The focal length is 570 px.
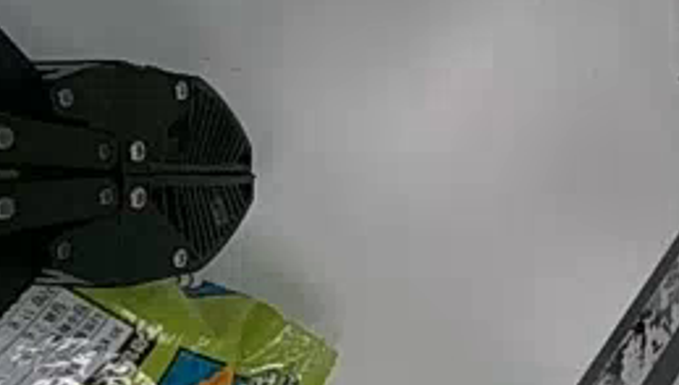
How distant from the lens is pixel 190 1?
21.1cm

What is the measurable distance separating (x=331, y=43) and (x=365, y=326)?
0.147 m

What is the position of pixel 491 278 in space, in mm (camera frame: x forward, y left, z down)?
(345, -94, 54)

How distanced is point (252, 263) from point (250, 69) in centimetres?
8.4

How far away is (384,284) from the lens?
11.82 inches

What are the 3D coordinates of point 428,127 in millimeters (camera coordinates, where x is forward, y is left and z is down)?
(284, -46, -33)

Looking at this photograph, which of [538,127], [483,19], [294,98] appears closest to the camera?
[294,98]

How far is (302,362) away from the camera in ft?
0.782

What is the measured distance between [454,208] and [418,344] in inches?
3.22

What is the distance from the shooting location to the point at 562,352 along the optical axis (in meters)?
0.413

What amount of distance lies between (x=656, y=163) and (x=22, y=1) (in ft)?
1.338

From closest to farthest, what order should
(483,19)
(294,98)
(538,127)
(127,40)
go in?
(127,40) → (294,98) → (483,19) → (538,127)

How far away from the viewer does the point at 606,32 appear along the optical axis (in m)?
0.333

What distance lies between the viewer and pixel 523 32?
0.296 metres

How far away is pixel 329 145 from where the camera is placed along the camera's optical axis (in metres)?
0.259

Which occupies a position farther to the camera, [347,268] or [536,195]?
[536,195]

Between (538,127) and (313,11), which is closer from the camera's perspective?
(313,11)

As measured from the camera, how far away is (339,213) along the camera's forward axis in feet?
0.895

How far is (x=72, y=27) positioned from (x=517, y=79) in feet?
0.705

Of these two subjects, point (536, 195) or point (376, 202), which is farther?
point (536, 195)

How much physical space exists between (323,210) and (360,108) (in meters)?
0.050

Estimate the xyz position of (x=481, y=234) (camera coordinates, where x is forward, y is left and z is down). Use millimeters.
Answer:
(327, -83, 25)

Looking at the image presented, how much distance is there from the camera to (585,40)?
0.324 m
